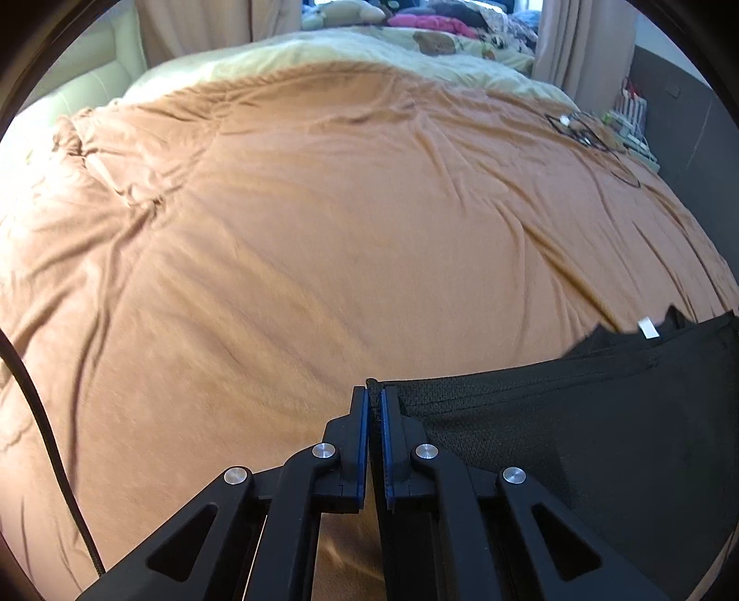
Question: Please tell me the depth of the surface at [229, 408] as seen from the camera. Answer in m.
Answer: It's roughly 0.149 meters from the lens.

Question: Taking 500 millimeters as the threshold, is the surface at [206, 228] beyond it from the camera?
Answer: Nope.

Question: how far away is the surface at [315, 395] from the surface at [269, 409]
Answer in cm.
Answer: It's about 2.9 centimeters.

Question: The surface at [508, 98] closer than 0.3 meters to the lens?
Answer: Nope.

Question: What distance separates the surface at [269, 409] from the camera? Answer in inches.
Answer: That's 5.9 inches.

